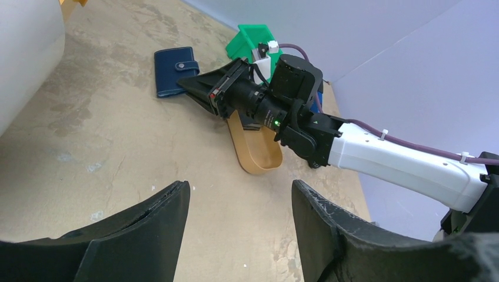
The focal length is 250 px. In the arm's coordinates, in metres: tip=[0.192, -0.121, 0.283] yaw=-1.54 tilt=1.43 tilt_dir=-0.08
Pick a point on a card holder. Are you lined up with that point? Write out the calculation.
Card holder: at (175, 64)
Spot straight below the gripper: (114, 248)
Offset right in the image: about 0.009 m
Offset up in the image: about 0.329 m
Image right, in the arm's axes = (cos(yaw), sin(yaw)) = (cos(-1.54), sin(-1.54)) = (0.031, -1.000)
Image up, in the arm's axes = (-sin(yaw), cos(yaw)) = (1.000, 0.031)
Move = offset right * image right + offset up * image up = 0.009 * (0.031, -1.000) + 0.329 * (1.000, 0.031) = (0.329, 0.001) m
Target = tip + move = (0.192, -0.121) + (0.329, 0.001) = (0.521, -0.120) m
Distance to move = sqrt(0.329^2 + 0.001^2) = 0.329 m
Lined up (within 0.02 m)? 0.329 >= 0.02, so no
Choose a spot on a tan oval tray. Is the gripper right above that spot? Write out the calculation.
Tan oval tray: at (259, 152)
Spot straight below the gripper: (114, 248)
Offset right in the image: about 0.243 m
Offset up in the image: about 0.233 m
Image right, in the arm's axes = (cos(yaw), sin(yaw)) = (cos(-1.54), sin(-1.54)) = (0.031, -1.000)
Image up, in the arm's axes = (-sin(yaw), cos(yaw)) = (1.000, 0.031)
Move = offset right * image right + offset up * image up = 0.243 * (0.031, -1.000) + 0.233 * (1.000, 0.031) = (0.241, -0.236) m
Target = tip + move = (0.192, -0.121) + (0.241, -0.236) = (0.433, -0.357) m
Distance to move = sqrt(0.241^2 + (-0.236)^2) = 0.337 m
Lined up (within 0.02 m)? 0.337 >= 0.02, so no
